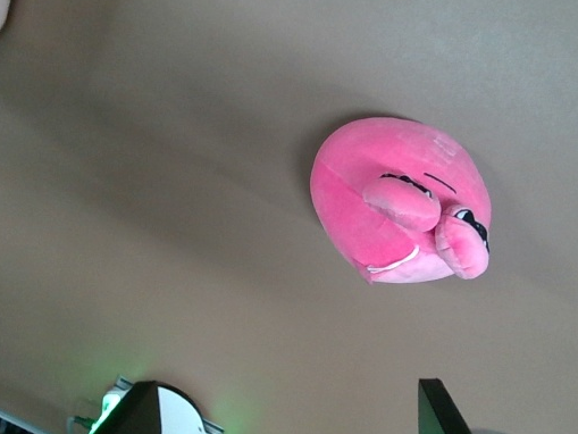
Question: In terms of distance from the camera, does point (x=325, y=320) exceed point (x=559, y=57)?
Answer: Yes.

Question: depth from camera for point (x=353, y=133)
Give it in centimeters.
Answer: 41.7 cm.

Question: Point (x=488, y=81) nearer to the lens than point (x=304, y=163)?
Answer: Yes.

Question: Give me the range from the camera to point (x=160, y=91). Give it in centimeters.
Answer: 51.6 cm.

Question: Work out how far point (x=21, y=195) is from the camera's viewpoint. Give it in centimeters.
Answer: 60.8 cm.

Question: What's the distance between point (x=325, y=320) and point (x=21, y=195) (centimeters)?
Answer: 43.9 cm.

